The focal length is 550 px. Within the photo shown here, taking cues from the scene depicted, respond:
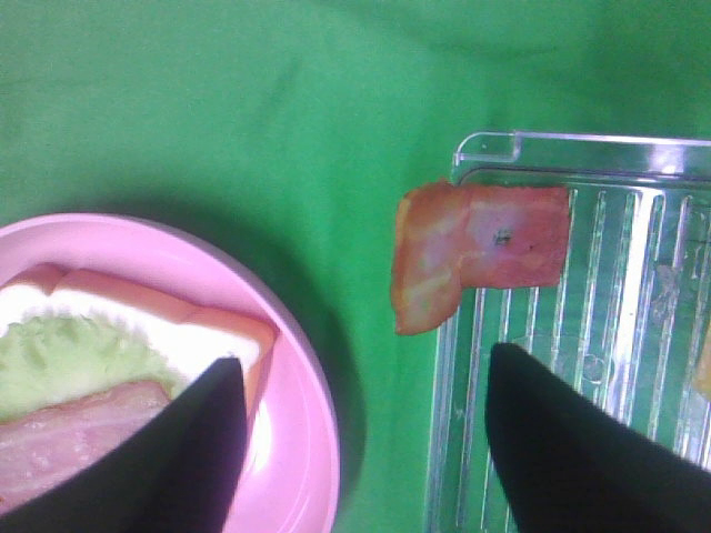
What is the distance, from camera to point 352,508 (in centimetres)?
27.2

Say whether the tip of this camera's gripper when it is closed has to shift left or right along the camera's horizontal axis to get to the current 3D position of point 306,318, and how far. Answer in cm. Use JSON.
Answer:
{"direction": "left", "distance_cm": 2.3}

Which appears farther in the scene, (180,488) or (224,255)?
(224,255)

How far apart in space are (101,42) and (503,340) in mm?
223

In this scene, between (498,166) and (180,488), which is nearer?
(180,488)

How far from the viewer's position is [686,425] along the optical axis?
24.0cm

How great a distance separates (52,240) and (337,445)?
0.155 metres

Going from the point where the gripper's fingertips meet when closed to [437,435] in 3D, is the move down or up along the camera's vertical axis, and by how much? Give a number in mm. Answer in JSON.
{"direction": "down", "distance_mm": 56}

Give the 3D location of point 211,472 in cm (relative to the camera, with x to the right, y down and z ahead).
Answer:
(-2.5, 3.9, 9.6)

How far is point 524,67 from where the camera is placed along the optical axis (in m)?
0.225

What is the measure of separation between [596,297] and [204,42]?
200 mm

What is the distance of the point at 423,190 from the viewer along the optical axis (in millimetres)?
153

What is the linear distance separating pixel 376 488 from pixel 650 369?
13.5 cm

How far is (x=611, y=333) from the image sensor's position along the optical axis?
23.7 cm

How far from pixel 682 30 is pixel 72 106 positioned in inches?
10.23

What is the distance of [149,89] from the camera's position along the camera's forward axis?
9.87 inches

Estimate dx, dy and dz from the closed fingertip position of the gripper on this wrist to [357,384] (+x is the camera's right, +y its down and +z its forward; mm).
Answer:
(1, 34, 138)

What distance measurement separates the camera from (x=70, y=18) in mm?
252

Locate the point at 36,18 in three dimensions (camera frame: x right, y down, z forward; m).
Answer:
(-0.145, -0.103, 0.254)

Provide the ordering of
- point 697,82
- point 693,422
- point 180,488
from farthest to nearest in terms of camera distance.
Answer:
point 693,422, point 697,82, point 180,488

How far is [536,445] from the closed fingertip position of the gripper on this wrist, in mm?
41

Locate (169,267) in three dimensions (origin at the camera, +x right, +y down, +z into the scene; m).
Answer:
(-0.084, 0.010, 0.251)

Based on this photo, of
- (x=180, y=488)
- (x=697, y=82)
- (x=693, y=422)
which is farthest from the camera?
(x=693, y=422)

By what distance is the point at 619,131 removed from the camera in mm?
224

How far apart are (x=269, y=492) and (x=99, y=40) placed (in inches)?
8.82

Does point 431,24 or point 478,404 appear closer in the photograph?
point 431,24

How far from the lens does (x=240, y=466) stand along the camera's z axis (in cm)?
11.5
